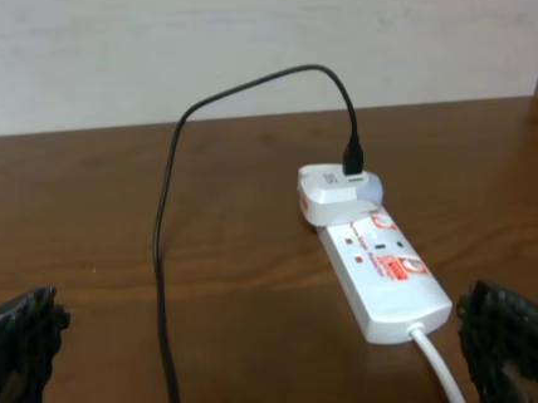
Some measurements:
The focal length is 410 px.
approach-axis distance from the jaw tips to the socket @ <376, 266> = 0.178 m
lateral correction for the socket @ <376, 266> = right
